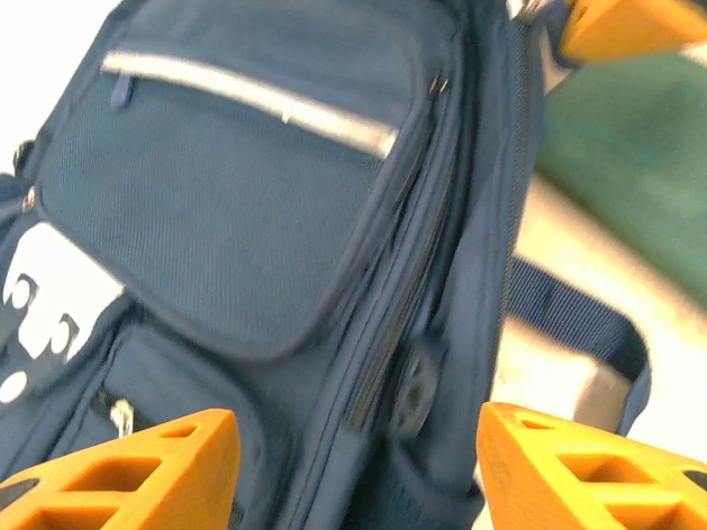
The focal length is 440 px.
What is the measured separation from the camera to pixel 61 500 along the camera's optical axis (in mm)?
59

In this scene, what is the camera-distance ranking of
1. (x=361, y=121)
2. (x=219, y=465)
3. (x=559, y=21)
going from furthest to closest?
(x=361, y=121) → (x=559, y=21) → (x=219, y=465)

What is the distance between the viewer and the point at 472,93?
0.16m

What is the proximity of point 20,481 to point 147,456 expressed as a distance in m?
0.02

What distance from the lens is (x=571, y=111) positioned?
19.9 cm

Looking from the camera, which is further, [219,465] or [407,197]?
[407,197]

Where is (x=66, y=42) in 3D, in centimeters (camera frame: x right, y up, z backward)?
(-28.6, 22.2, -43.5)

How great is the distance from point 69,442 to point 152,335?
0.07 m

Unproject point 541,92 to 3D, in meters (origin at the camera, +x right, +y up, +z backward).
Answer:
(0.060, 0.055, -0.140)

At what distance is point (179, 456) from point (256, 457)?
109 mm

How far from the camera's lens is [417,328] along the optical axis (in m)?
0.16

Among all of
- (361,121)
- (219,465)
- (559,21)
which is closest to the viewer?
(219,465)

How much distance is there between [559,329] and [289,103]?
154 millimetres

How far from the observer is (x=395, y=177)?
0.16 m

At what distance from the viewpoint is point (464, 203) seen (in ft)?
0.53

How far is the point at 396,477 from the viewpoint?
159mm

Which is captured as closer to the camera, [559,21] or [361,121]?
[559,21]

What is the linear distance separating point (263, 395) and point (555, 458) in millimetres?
132

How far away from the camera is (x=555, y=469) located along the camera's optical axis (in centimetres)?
6.4

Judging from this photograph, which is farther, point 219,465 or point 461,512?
point 461,512

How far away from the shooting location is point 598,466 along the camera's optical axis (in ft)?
0.24

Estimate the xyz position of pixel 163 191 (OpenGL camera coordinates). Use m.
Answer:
(-0.095, 0.037, -0.220)

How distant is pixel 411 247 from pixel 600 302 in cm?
8.8
